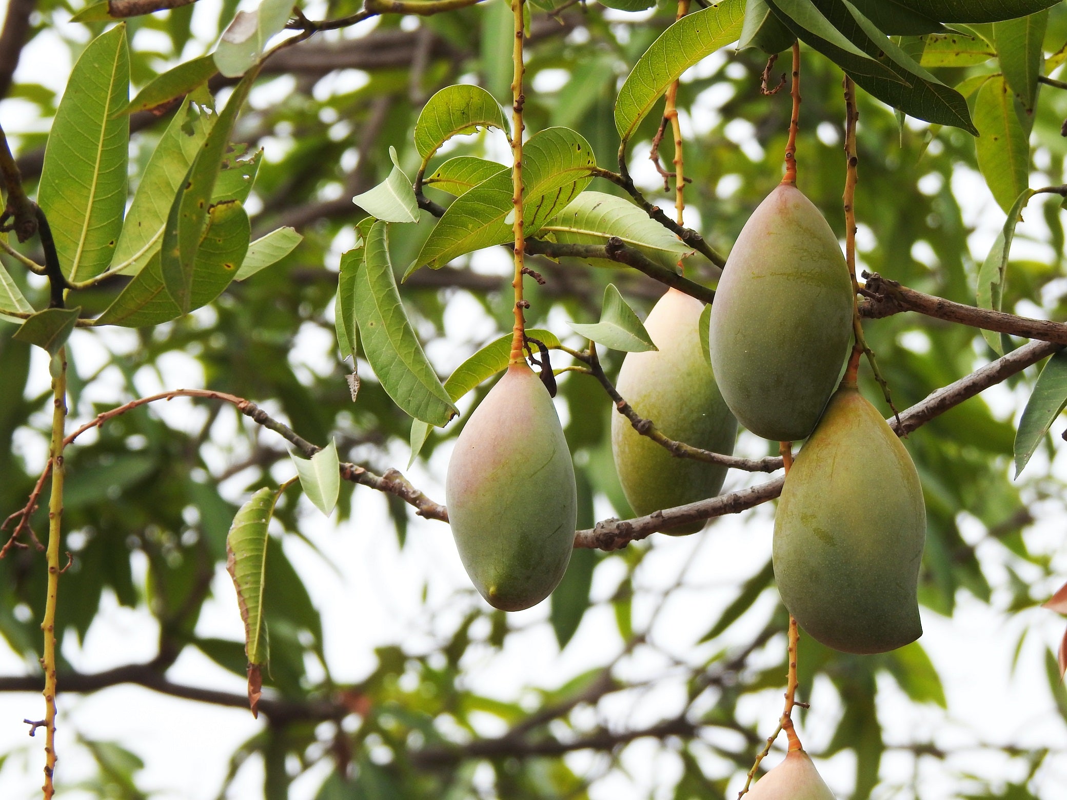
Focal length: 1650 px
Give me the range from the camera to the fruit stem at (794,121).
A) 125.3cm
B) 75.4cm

B

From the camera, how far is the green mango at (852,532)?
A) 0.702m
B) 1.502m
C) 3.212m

A

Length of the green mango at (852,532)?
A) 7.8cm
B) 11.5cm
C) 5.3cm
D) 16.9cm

B

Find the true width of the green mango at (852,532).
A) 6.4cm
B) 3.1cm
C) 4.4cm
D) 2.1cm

A

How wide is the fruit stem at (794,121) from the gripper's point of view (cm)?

0.4cm.

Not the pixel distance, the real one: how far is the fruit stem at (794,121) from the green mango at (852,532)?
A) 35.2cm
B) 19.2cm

B

